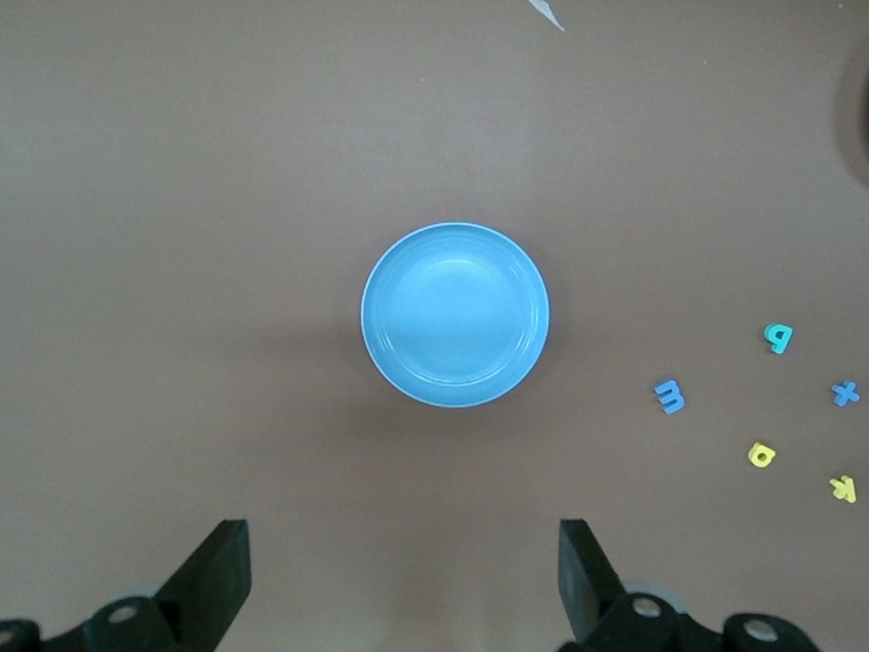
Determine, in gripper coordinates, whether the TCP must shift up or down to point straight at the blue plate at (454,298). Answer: Shift up.
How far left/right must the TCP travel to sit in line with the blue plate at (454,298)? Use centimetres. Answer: Just about 2.6 cm to the right.
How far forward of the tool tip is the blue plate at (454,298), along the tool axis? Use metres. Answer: Estimated 0.411 m.
